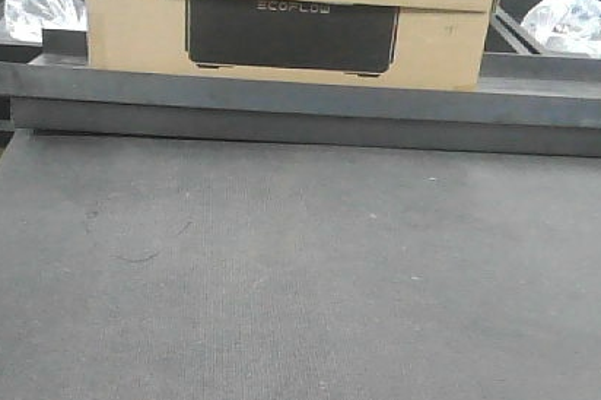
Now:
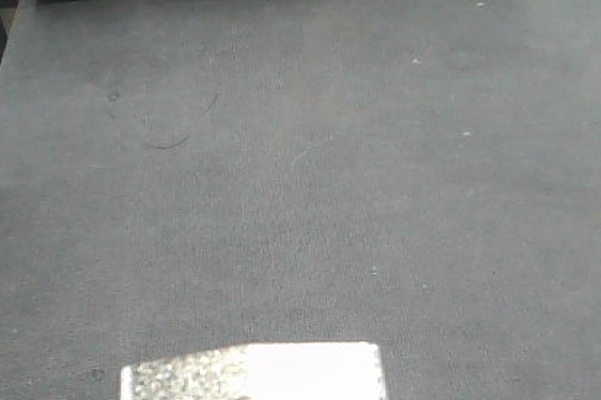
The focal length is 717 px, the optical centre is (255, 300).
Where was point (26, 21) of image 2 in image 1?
[20, 146]
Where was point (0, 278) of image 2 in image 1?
out of view
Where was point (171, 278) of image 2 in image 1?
[123, 373]
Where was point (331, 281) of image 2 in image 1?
[280, 391]
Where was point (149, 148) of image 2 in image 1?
[118, 259]
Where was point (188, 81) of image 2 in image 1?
[163, 209]
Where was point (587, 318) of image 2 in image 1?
out of view
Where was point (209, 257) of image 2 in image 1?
[163, 359]
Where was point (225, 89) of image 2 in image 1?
[196, 219]
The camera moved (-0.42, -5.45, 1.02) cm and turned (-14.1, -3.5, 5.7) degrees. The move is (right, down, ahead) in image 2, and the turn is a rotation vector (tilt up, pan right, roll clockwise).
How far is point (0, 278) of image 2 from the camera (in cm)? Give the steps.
Same point in image 1: out of view, so can't triangulate
Depth by eye ≈ 55.1 cm
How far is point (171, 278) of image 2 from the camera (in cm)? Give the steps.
Same point in image 1: (123, 373)
Lens distortion: small
Corrected for the turn = (123, 373) rotated by (14.1, 3.5, -5.7) degrees = (167, 207)
Parallax in y = 207 − 278 = -71 px
Pixels from centre = 207 − 300 = -93 px
Depth = (focal length × move down − pixels from centre × move ahead) ÷ parallax = (717 × (-5.45) − (-93) × 1.02) ÷ (-71) = (-3907.65 − (-94.86)) ÷ (-71) = -3812.79 ÷ (-71) = 53.7 cm
